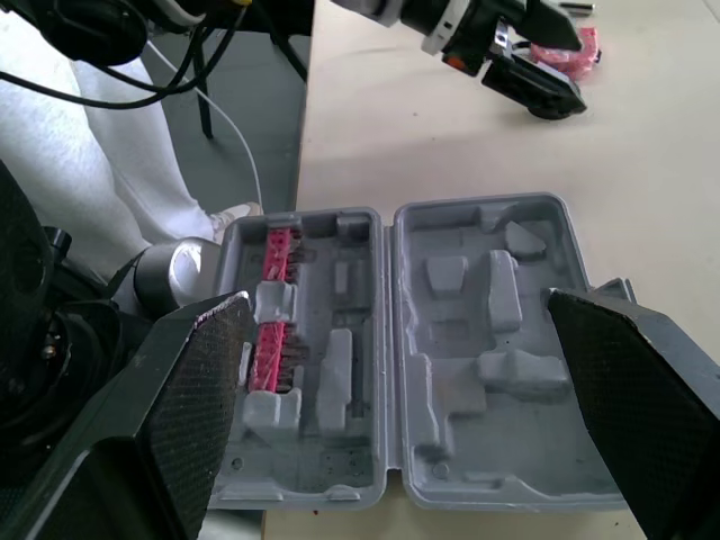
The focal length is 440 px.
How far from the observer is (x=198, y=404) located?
0.07 m

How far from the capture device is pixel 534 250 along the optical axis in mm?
301

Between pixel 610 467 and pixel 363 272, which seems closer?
pixel 610 467

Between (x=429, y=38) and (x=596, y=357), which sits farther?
(x=429, y=38)

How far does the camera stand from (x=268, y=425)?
258 mm

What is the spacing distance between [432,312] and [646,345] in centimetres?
23.0

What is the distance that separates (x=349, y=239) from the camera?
33.5cm

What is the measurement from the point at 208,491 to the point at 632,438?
72mm

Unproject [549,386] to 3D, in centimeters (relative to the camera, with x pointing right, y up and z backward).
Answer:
(11.0, -6.8, -25.5)

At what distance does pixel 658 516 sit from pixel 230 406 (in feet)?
0.25

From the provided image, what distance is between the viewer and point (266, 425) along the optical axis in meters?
0.26

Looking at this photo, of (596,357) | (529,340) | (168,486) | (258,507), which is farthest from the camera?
(529,340)

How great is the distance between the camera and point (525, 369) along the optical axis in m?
0.26

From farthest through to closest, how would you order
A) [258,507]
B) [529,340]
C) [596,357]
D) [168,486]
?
[529,340], [258,507], [596,357], [168,486]

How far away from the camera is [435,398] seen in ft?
0.86

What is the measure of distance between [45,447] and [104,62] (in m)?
0.25

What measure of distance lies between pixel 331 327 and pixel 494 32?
0.23m

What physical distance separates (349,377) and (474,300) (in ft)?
0.32

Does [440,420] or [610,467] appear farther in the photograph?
[440,420]

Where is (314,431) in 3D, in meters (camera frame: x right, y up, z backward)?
(-0.028, -0.097, -0.262)

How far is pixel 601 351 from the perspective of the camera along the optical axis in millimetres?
80

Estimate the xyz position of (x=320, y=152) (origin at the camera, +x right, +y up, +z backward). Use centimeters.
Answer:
(-3.8, 10.6, -40.0)

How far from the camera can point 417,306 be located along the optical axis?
0.980 ft
